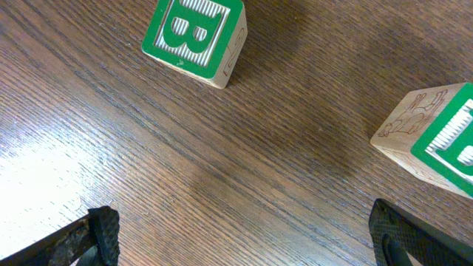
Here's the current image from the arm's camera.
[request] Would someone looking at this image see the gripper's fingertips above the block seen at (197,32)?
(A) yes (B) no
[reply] B
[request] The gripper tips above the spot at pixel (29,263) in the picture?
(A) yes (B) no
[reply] A
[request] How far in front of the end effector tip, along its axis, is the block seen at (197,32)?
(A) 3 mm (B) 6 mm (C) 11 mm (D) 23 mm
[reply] D
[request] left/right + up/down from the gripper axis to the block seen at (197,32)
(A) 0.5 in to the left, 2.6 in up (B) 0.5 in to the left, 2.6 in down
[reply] A
